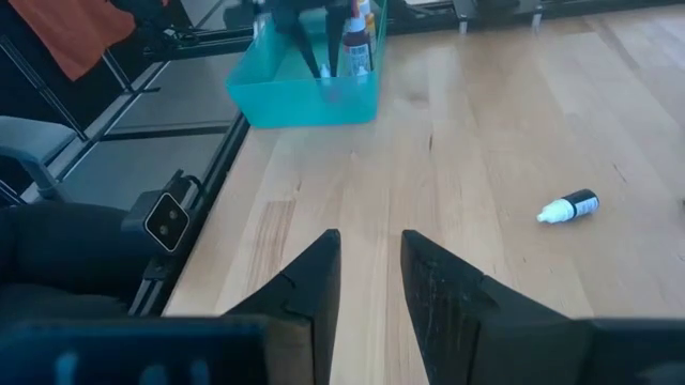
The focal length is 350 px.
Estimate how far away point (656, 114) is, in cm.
35.6
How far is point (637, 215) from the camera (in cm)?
28.0
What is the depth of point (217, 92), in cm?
230.9
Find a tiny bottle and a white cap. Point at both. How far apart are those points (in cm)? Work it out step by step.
Tiny bottle: pixel (579, 203), depth ≈ 27.8 cm
White cap: pixel (358, 21), depth ≈ 41.6 cm
Offset across the image ≈ 27.5 cm
Depth offset = 41.6 − 27.8 = 13.8 cm
Distance = √(offset across the image² + depth offset²) = √(27.5² + 13.8²) = 30.8 cm
